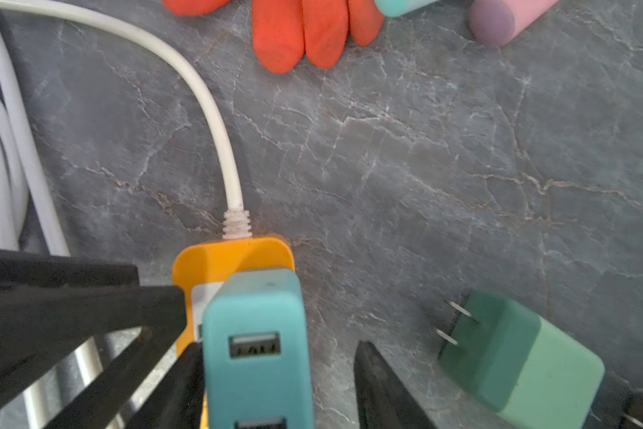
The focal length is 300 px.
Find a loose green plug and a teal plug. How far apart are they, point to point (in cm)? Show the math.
Loose green plug: at (519, 368), depth: about 12.0 cm
Teal plug: at (259, 375), depth: about 7.2 cm
Gap across the image: about 10.3 cm
Depth gap = 12.0 - 7.2 = 4.8 cm
Distance = sqrt(gap across the image^2 + depth gap^2) = sqrt(10.3^2 + 4.8^2) = 11.4 cm
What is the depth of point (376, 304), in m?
0.15
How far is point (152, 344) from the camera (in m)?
0.10
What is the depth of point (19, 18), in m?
0.17
